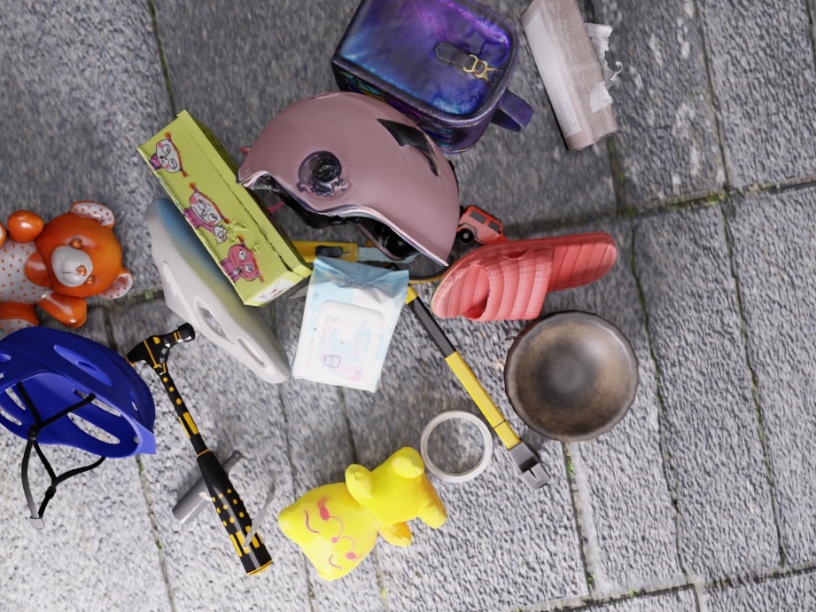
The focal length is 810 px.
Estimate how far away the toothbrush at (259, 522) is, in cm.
96.4
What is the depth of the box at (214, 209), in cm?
94.8
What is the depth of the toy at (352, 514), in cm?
101.5
